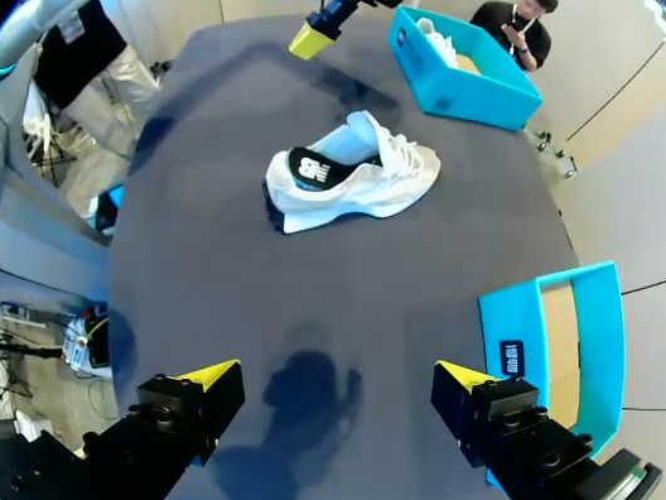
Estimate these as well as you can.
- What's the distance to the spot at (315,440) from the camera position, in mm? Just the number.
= 311
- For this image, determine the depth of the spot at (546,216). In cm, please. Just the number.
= 46.9
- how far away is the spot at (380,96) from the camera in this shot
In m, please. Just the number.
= 0.520
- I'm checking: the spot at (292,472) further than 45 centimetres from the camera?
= No
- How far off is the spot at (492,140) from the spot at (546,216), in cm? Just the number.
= 22.1
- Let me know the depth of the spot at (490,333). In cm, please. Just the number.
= 35.8
